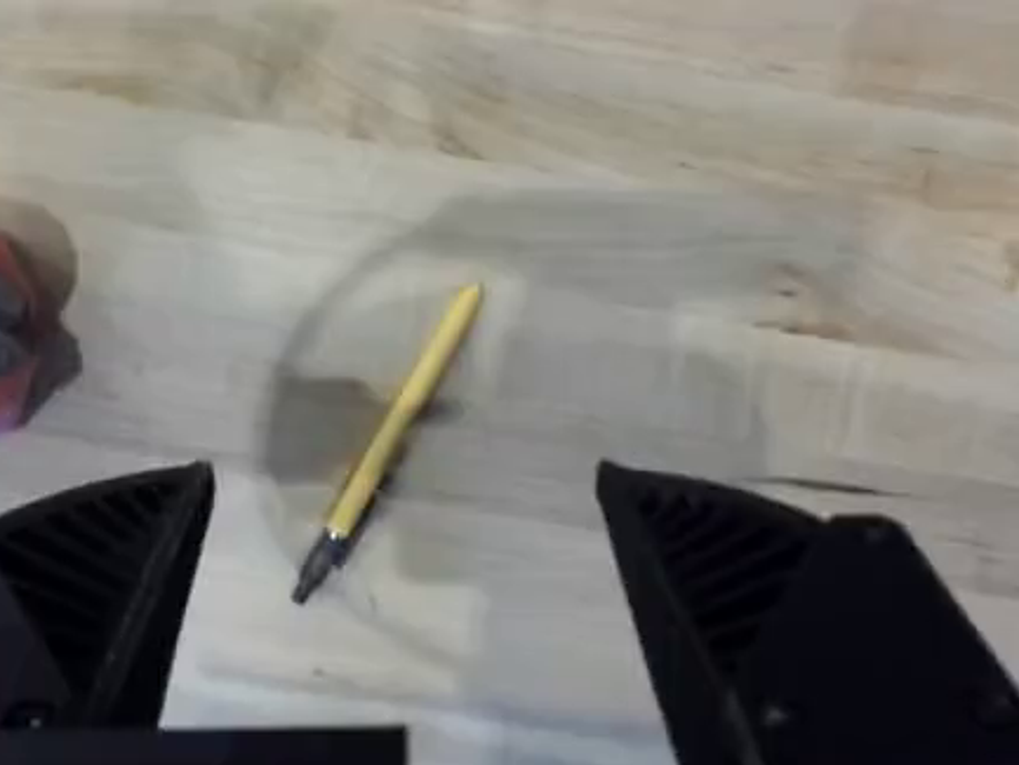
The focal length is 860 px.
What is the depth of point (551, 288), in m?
0.340
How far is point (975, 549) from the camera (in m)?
0.350
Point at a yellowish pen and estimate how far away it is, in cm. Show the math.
Location: (349, 507)
Edge pixels: (299, 603), (472, 285)
Size in the image = sqrt((472 - 299)**2 + (603 - 285)**2) = 362 px
Actual size ~ 14.8 cm
Distance = focal length * actual size / size in the image = 860 * 14.8 / 362 = 35.2 cm
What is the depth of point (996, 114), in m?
0.328
